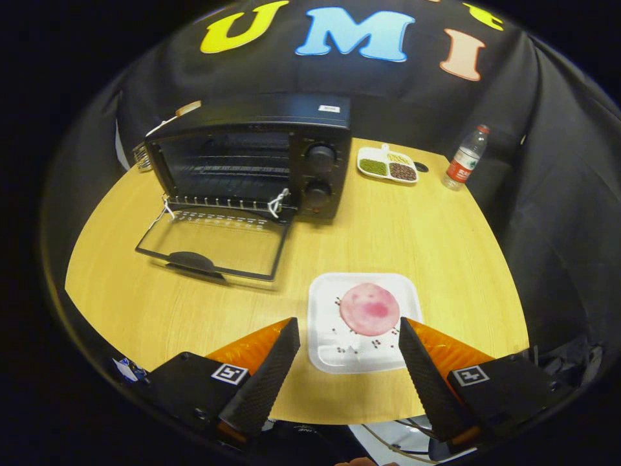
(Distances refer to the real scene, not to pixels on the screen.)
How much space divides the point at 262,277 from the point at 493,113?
0.928 meters

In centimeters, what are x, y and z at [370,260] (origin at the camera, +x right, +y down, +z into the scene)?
(9.5, 5.1, 32.1)

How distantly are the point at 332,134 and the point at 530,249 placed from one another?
0.745 metres

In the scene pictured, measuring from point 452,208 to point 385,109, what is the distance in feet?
1.484

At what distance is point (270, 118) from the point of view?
0.751 ft

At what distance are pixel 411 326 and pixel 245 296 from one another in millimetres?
232

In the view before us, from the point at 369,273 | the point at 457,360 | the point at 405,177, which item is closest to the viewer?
the point at 457,360

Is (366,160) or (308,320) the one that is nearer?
(308,320)

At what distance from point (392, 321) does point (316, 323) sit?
0.098 meters

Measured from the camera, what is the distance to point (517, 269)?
17.30 inches

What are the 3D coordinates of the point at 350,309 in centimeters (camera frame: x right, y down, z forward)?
(4.8, 11.2, 24.8)

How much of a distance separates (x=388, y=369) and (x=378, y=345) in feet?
0.131

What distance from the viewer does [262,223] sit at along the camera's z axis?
0.374 m

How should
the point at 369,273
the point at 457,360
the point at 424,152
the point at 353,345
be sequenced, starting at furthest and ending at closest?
the point at 424,152 > the point at 369,273 > the point at 353,345 > the point at 457,360

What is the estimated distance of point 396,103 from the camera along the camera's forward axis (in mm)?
526

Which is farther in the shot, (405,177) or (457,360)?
(405,177)

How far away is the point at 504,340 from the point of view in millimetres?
169

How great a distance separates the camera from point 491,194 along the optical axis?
62.3cm

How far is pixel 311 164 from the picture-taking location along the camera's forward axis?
26.0 cm

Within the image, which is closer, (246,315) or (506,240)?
(246,315)

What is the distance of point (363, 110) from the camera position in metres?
0.573

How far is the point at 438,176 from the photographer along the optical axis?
509mm

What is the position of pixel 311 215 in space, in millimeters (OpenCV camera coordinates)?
(1, -34, 352)
